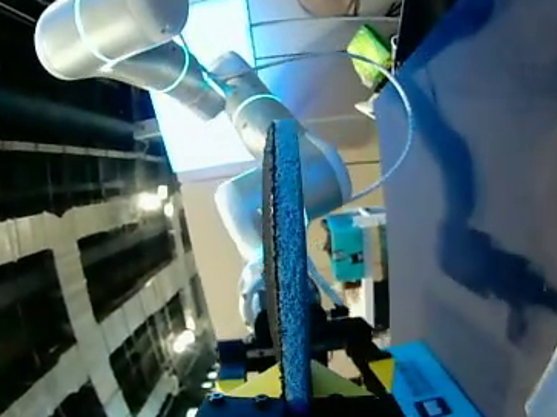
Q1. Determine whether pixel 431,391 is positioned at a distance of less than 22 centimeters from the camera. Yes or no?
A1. no

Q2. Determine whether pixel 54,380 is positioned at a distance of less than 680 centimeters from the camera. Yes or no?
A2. yes

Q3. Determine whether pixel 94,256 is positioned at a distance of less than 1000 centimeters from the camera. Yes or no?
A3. yes

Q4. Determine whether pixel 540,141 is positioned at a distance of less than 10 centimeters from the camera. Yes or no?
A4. no

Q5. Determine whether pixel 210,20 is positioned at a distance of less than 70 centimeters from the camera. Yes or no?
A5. no

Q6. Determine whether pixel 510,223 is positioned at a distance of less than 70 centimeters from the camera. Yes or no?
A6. yes

